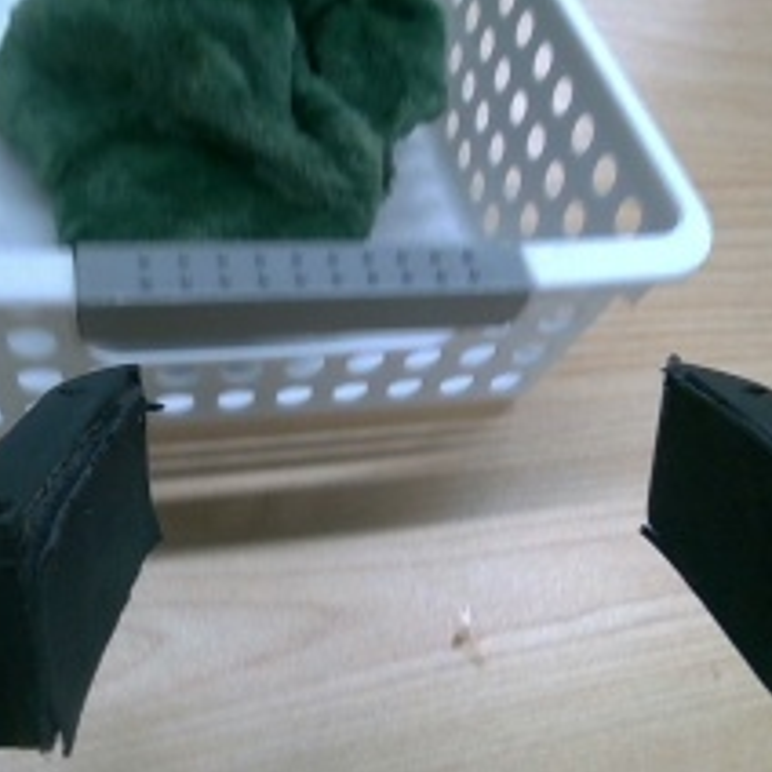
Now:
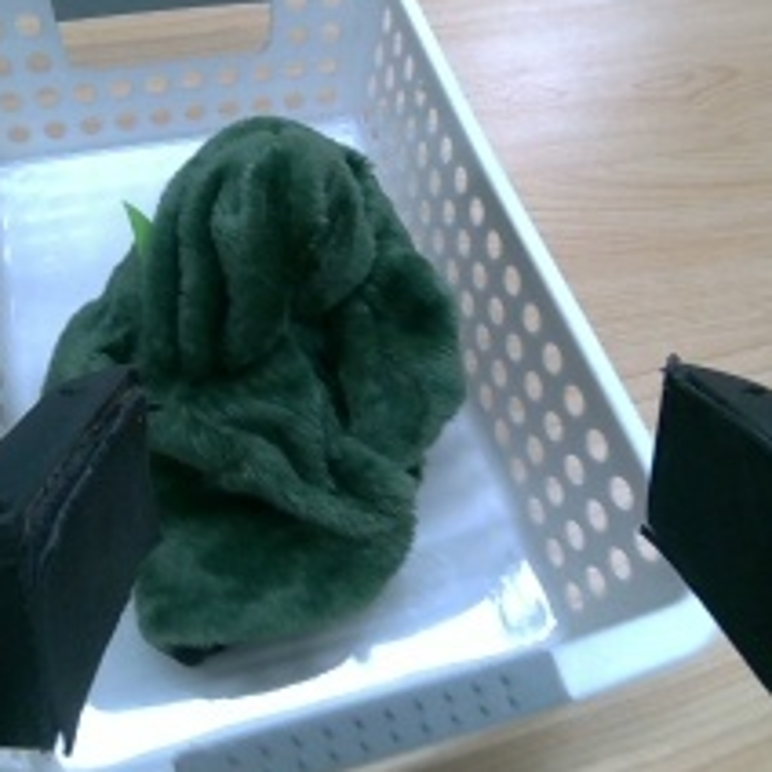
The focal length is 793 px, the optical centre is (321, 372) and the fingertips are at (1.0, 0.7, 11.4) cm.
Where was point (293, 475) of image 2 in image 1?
[250, 94]
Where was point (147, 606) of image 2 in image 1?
[71, 227]
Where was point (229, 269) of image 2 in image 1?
out of view
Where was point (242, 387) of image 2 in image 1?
out of view
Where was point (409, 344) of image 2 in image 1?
[393, 27]
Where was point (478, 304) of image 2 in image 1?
[469, 51]
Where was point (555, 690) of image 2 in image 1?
[521, 275]
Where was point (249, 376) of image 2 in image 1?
out of view
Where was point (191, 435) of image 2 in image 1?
[146, 12]
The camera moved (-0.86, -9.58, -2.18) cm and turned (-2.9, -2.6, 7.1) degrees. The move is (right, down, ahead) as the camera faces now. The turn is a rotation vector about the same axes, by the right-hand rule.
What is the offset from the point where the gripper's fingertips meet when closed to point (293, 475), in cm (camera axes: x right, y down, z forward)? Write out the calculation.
Same point in image 1: (250, 94)
Lens distortion: small
With the camera's turn undone = (250, 94) rotated by (2.9, 2.6, -7.1) degrees = (248, 58)
Parallax in y = 58 - 475 = -417 px
Pixels from centre = 58 - 372 = -314 px
Depth = (focal length * move down - pixels from centre * move ahead) / parallax = (793 * (-9.58) - (-314) * (-2.18)) / (-417) = (-7596.94 - 684.52) / (-417) = -8281.46 / (-417) = 19.9 cm
Right of the camera = (x - centre x) * depth / focal length = (293 - 321) * 19.9 / 793 = -0.7 cm
Down from the camera = (y - centre y) * depth / focal length = (475 - 372) * 19.9 / 793 = 2.6 cm
From the fingertips = (right, down, depth) - fingertips = (-0.7, 2.6, 19.9) - (1.0, 0.7, 11.4) = (-1.7, 1.9, 8.5) cm
Would closing now pinch that exact spot? no
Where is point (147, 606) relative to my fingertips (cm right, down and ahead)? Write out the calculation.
Same point in image 1: (71, 227)
Lens distortion: small
With the camera's turn undone = (71, 227) rotated by (2.9, 2.6, -7.1) degrees = (89, 217)
Parallax in y = 217 - 606 = -389 px
Pixels from centre = 217 - 372 = -155 px
Depth = (focal length * move down - pixels from centre * move ahead) / parallax = (793 * (-9.58) - (-155) * (-2.18)) / (-389) = (-7596.94 - 337.9) / (-389) = -7934.84 / (-389) = 20.4 cm
Right of the camera = (x - centre x) * depth / focal length = (147 - 321) * 20.4 / 793 = -4.5 cm
Down from the camera = (y - centre y) * depth / focal length = (606 - 372) * 20.4 / 793 = 6.0 cm
From the fingertips = (right, down, depth) - fingertips = (-4.5, 6.0, 20.4) - (1.0, 0.7, 11.4) = (-5.5, 5.3, 9.0) cm
Would closing now pinch that exact spot? no
